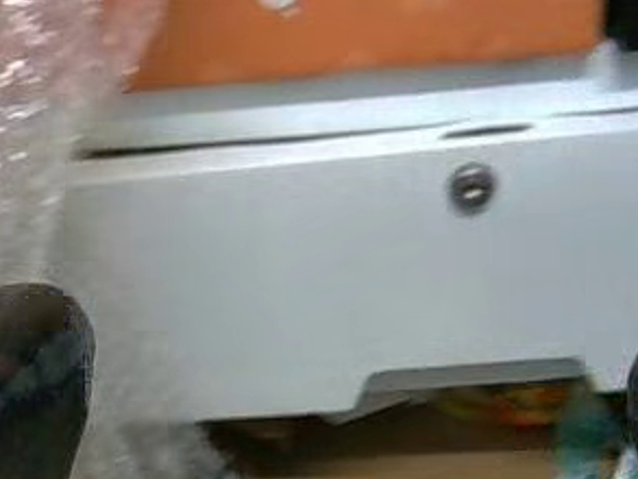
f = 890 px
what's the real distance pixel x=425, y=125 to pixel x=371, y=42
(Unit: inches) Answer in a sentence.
I'd say 1.8 in.
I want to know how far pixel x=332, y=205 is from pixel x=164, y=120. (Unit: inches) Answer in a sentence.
I get 3.4 in.
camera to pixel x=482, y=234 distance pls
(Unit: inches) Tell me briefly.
Around 15.8 in.
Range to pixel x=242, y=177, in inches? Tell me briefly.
15.3 in or so.
